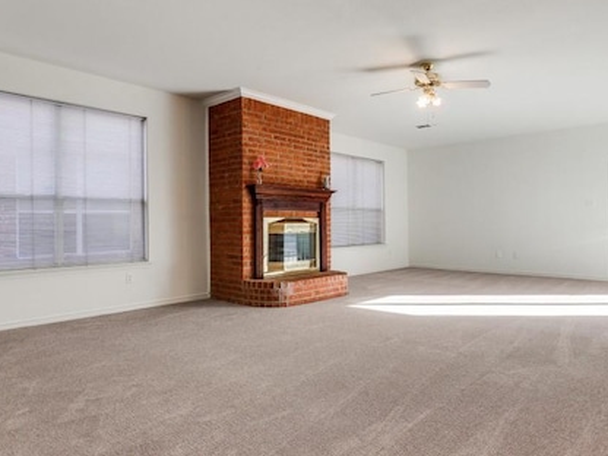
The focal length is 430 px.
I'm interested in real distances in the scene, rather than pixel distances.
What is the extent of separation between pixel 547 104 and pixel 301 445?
211 inches

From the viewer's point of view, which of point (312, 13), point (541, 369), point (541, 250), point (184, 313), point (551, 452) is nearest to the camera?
point (551, 452)

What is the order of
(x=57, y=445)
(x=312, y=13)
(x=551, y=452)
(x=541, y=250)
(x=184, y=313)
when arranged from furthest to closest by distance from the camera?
(x=541, y=250) > (x=184, y=313) > (x=312, y=13) > (x=57, y=445) > (x=551, y=452)

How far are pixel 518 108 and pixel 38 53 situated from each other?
550cm

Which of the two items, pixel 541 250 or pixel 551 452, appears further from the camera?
pixel 541 250

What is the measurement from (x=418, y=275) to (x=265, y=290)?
3526mm

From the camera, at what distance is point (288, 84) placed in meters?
4.94

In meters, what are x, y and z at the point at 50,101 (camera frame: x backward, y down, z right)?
(-4.63, -1.27, -2.49)

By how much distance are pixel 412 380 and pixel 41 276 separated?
12.3ft

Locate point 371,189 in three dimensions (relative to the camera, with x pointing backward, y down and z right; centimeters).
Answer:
(-830, -76, 135)

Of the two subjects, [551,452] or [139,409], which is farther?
[139,409]

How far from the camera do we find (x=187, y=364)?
123 inches

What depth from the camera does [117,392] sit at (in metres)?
2.70

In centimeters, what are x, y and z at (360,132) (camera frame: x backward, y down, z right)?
(-736, -166, 100)

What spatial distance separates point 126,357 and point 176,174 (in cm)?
270

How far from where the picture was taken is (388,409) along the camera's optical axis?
223cm

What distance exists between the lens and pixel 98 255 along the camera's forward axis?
4.99 metres

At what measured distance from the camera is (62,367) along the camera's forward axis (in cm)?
320

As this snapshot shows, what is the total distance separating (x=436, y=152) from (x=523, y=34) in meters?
5.17

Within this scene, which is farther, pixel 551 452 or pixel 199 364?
pixel 199 364

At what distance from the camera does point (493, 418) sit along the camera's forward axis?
206 centimetres

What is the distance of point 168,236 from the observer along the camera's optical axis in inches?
216

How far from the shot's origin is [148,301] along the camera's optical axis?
5.30m
